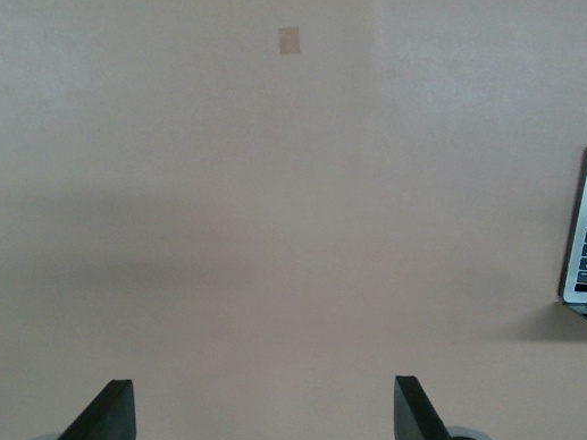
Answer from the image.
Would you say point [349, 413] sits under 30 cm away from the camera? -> No
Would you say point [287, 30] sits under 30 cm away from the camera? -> No
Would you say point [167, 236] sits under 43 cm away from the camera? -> No
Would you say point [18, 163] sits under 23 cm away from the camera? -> No
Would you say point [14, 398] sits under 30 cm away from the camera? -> No
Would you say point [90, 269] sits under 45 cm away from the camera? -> No
